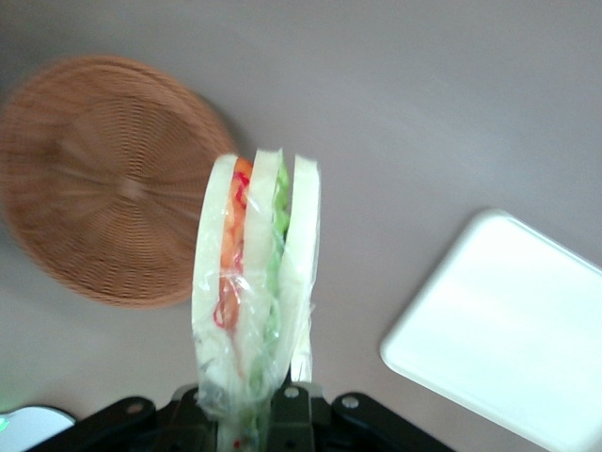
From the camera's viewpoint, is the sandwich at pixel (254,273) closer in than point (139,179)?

yes

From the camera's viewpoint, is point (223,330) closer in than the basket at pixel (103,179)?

yes

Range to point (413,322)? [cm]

50.2 centimeters

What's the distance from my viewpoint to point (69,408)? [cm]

57.5 centimeters

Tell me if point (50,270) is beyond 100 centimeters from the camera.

no

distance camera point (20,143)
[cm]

41.6 centimeters

